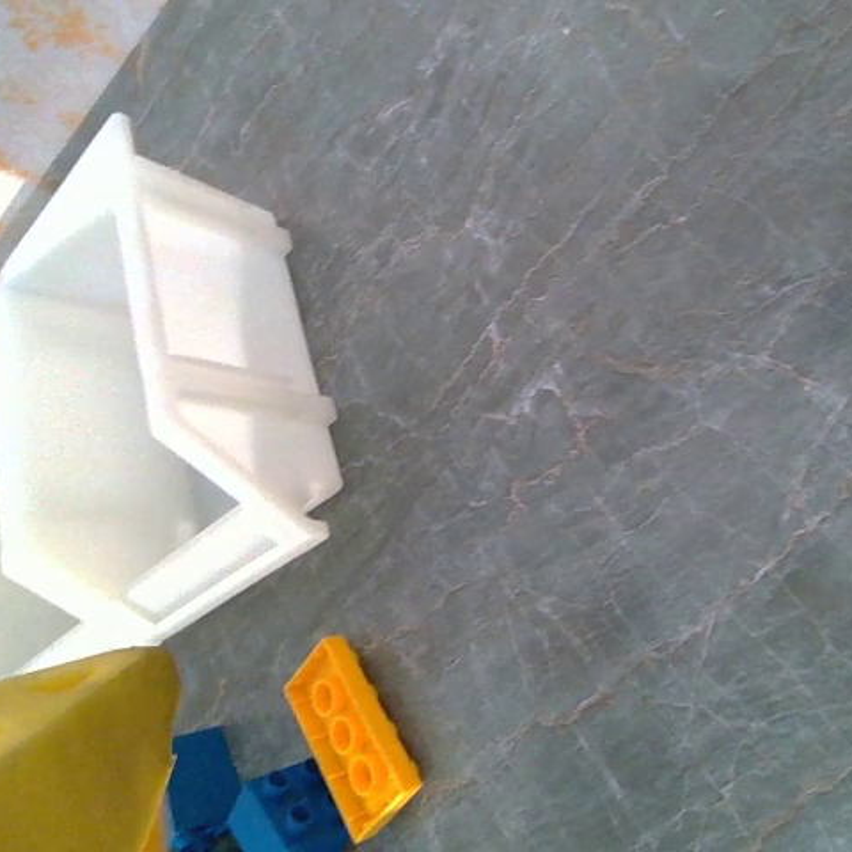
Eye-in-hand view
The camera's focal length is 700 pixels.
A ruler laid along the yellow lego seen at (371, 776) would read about 65 millimeters.
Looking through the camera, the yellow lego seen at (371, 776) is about 238 millimeters away.
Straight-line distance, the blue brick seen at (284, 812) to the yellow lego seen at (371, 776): 37 millimeters.
